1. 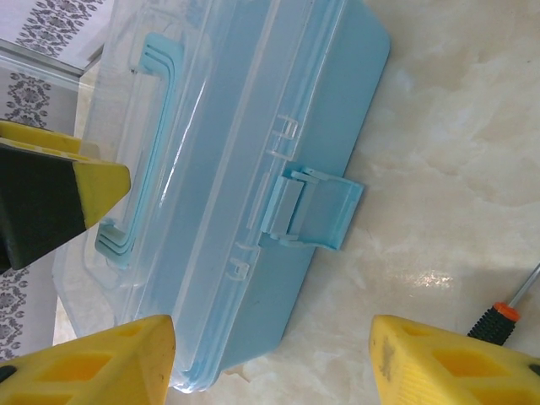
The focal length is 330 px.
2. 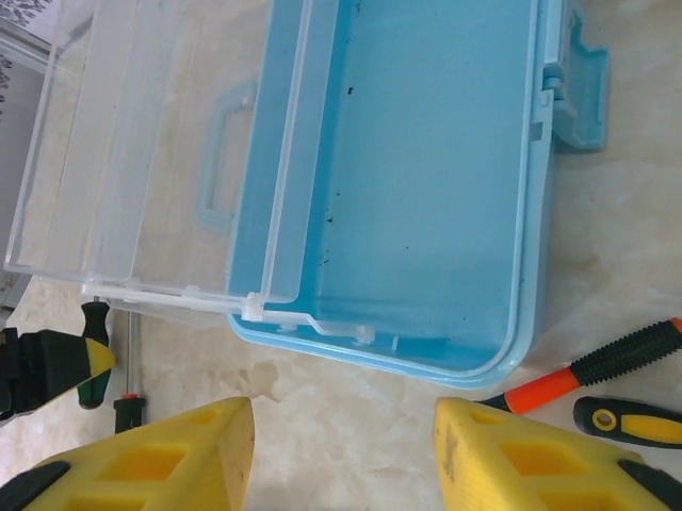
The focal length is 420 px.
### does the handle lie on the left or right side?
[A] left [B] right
B

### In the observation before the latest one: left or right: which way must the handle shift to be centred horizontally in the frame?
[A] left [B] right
B

